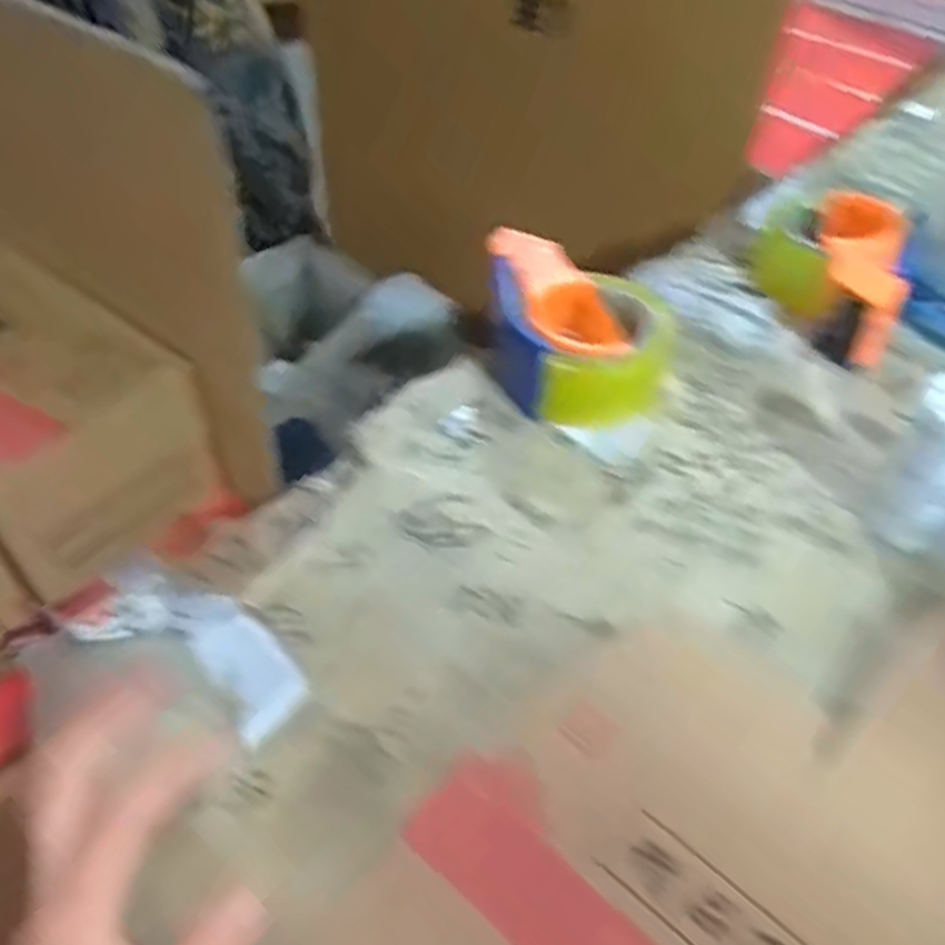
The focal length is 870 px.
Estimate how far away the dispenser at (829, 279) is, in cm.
64.7
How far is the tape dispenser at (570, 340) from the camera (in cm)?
58.2
